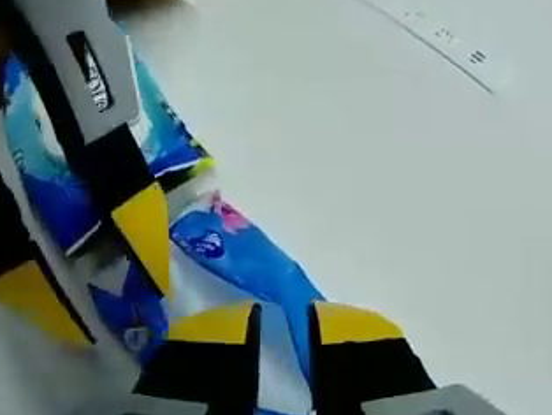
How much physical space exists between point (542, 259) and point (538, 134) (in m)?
0.13

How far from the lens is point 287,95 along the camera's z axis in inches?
11.23

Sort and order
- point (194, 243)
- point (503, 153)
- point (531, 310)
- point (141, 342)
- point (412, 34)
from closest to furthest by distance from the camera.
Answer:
point (141, 342) < point (194, 243) < point (531, 310) < point (503, 153) < point (412, 34)

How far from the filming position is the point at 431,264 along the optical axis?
23.0cm

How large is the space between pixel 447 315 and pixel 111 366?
8.21 inches

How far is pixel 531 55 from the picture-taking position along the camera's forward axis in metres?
0.33

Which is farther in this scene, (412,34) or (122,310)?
(412,34)

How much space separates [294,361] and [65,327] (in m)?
0.09

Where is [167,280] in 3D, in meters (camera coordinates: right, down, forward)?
(-0.041, 0.029, 0.137)

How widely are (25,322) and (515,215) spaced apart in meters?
0.36

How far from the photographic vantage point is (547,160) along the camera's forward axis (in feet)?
0.88

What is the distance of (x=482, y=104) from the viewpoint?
29.3cm

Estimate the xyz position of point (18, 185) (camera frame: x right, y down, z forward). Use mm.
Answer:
(-200, -8, 238)

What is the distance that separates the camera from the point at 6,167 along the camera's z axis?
24.4 cm

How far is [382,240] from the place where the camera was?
0.778 ft

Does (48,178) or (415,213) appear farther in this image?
(415,213)

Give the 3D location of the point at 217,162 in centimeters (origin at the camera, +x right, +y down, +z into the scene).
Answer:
(-4.1, -3.1, 25.6)

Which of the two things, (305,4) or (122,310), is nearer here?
(122,310)

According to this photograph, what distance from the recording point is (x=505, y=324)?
21.1 centimetres

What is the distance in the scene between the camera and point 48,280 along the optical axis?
10.5cm

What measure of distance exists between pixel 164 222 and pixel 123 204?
0.02m

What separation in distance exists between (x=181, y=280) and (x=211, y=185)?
9.8 centimetres

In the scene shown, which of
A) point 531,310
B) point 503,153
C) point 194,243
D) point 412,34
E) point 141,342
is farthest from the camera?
point 412,34
